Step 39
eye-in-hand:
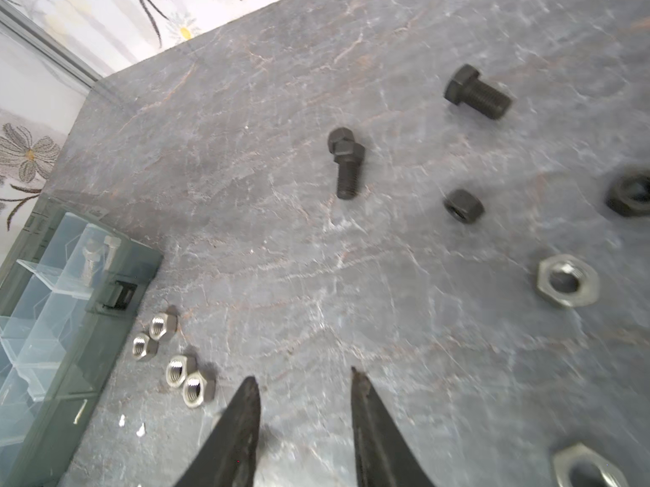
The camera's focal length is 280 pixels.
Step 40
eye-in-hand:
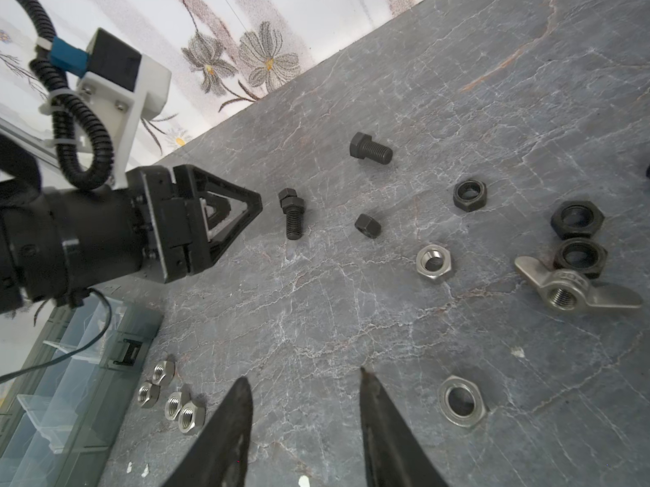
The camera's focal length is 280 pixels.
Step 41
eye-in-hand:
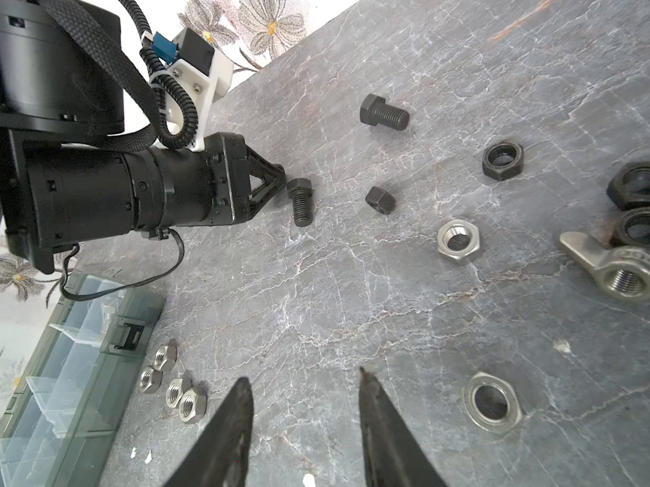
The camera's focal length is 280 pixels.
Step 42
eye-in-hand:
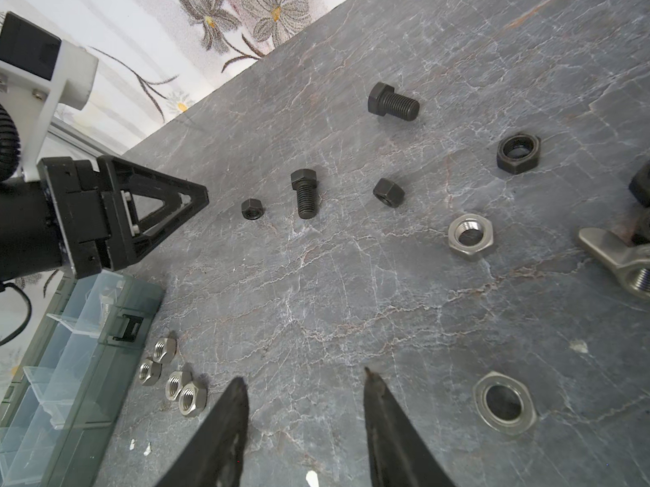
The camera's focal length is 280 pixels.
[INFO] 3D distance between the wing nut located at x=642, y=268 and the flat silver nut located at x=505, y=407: 3.2 in
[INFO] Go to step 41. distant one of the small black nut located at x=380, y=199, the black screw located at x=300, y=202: the black screw
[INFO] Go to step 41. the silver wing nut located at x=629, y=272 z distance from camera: 5.3 in
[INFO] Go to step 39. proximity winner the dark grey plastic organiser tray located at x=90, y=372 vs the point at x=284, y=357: the point at x=284, y=357
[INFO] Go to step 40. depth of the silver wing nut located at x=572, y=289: 6.3 in
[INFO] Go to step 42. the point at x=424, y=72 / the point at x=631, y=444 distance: 10.0 in
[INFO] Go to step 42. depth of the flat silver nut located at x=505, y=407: 5.9 in
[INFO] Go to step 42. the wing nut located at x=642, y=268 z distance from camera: 5.2 in
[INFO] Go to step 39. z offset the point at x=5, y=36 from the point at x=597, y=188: 12.3 in
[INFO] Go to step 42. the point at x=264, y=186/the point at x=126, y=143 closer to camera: the point at x=264, y=186
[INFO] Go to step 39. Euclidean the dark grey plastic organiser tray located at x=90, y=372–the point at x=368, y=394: 12.3 in
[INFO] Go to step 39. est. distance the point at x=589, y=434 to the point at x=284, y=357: 6.7 in
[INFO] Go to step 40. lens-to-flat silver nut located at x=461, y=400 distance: 7.2 in
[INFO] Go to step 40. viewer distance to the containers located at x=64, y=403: 12.8 in
